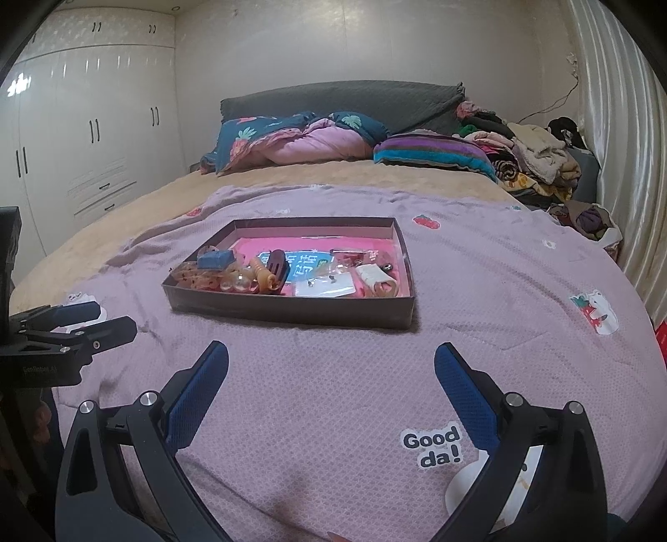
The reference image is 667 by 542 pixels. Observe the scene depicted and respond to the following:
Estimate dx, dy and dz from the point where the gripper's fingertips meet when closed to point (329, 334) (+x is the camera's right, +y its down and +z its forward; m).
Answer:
(-0.004, 0.024, 0.122)

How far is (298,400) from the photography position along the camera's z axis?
19.1 cm

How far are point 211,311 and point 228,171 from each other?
1.316 meters

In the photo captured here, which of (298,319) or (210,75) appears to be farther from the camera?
(210,75)

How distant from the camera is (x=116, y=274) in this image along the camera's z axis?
15.10 inches

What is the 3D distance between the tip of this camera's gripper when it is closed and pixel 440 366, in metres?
0.055

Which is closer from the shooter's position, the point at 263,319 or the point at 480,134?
the point at 263,319

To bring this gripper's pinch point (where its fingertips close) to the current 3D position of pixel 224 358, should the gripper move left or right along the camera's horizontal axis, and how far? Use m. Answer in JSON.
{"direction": "left", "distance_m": 0.049}

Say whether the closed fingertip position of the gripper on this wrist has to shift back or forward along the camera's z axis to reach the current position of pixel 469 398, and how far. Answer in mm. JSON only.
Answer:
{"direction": "back", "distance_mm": 55}

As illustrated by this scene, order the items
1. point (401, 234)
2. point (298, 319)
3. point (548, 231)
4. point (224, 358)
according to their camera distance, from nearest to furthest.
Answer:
point (224, 358) → point (298, 319) → point (401, 234) → point (548, 231)

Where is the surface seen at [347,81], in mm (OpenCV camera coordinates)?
(132, -1671, 1763)

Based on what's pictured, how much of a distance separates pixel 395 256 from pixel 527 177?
5.064 feet

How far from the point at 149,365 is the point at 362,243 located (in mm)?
359

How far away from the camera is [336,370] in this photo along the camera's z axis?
0.705ft

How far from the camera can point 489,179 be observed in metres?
0.959

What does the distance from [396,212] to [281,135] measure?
39.41 inches

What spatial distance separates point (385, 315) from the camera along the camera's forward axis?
0.249 metres

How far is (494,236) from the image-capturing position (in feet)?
1.351

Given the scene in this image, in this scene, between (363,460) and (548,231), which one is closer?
(363,460)

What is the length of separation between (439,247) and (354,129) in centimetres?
111.6

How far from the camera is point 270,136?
47.22 inches

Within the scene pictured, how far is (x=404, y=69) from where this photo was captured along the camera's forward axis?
160.9 centimetres

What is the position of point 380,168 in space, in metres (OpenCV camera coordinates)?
(0.220, -0.476, 1.071)

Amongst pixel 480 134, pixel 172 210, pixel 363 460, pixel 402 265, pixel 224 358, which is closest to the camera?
pixel 224 358

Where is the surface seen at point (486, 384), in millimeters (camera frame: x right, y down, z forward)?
(54, 39, 72)

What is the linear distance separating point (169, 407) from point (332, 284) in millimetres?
228

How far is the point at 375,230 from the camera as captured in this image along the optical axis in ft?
1.435
